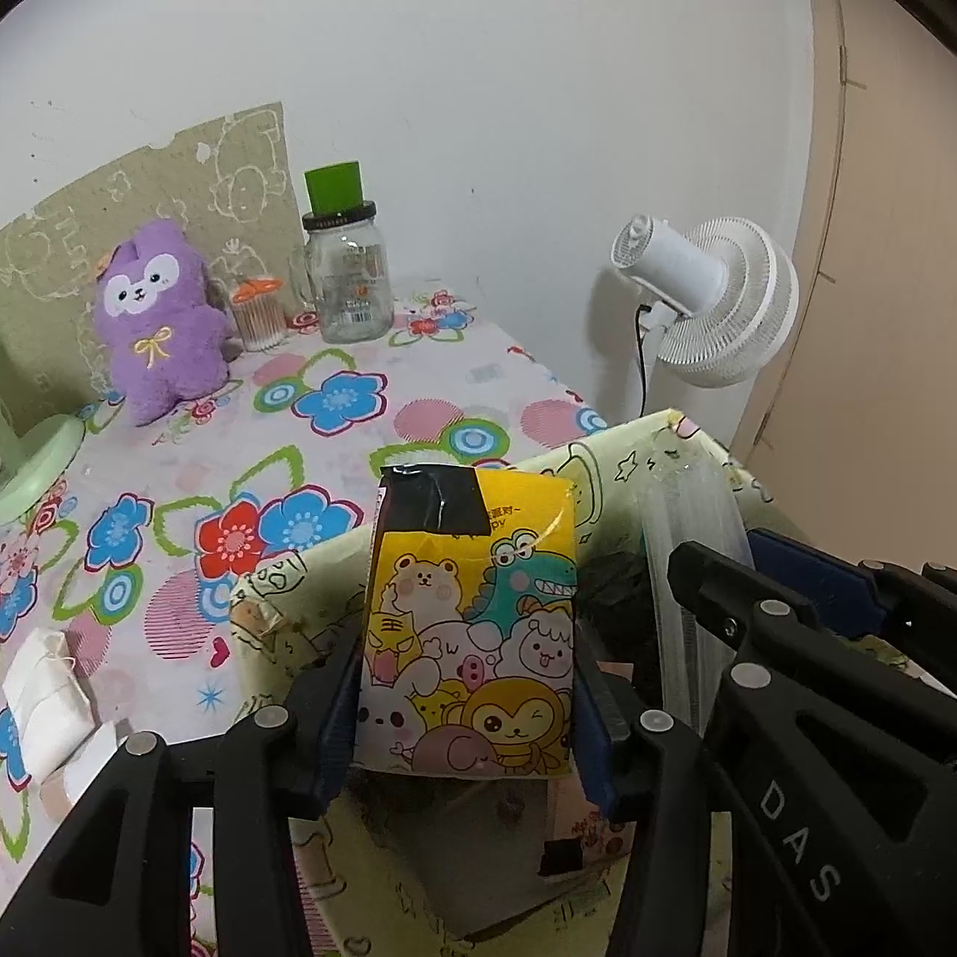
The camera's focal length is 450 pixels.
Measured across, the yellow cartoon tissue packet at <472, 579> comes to 46 millimeters.
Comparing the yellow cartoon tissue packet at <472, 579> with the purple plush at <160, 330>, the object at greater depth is the purple plush.
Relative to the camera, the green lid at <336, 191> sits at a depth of 323 millimeters.
